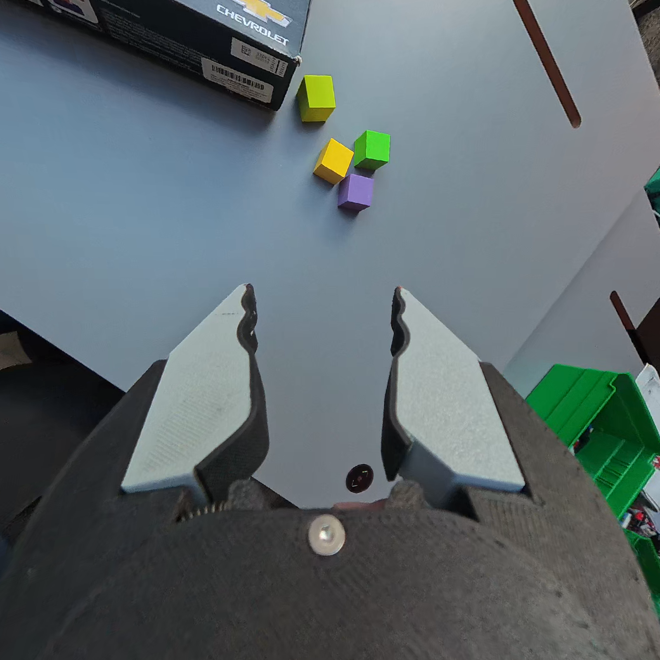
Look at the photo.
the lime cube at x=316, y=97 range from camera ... 26.4 centimeters.
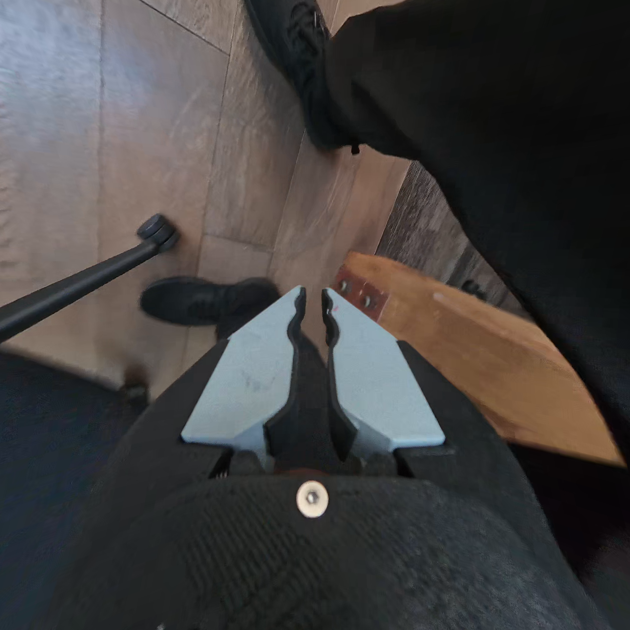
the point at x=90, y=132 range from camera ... 40.8 centimeters.
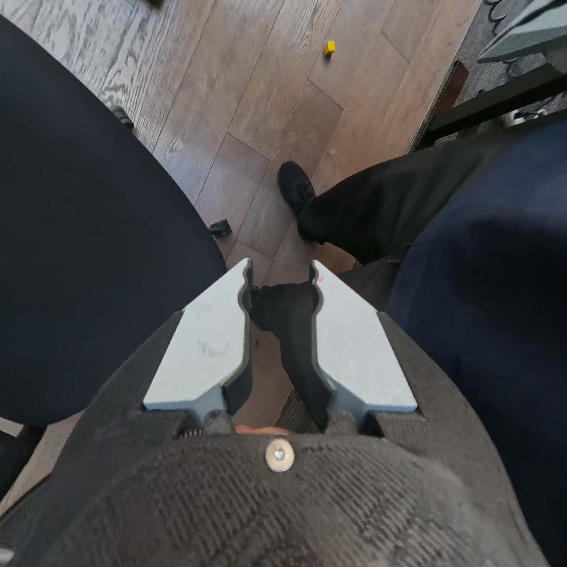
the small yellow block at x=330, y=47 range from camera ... 82.2 centimeters.
